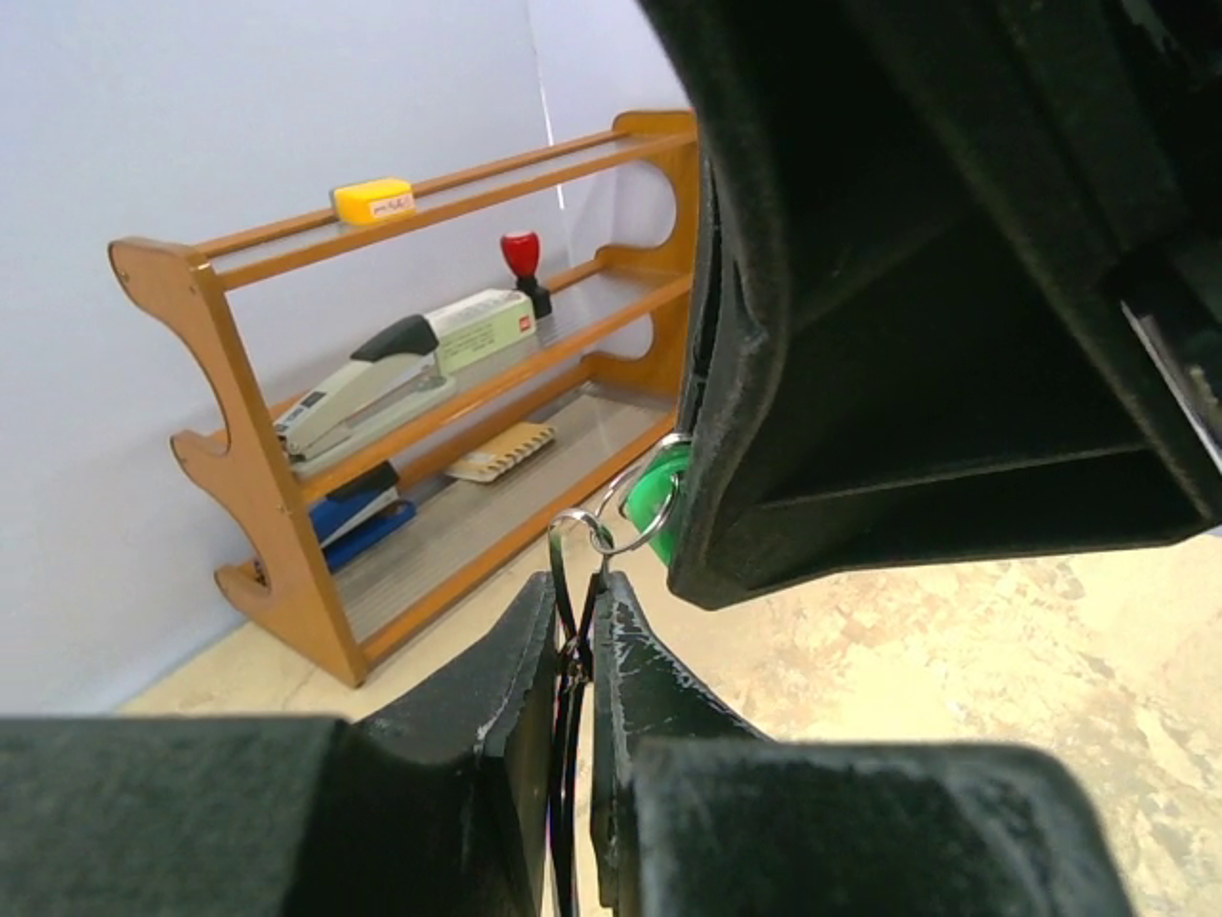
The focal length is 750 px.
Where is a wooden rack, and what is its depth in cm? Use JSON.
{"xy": [608, 405], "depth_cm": 85.3}
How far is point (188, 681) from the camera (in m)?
0.553
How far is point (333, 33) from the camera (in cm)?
59.2
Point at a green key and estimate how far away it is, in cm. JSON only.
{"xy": [655, 486], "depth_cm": 11.6}
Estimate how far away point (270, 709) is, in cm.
51.8
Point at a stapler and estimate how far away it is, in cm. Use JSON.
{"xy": [388, 383], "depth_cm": 52.6}
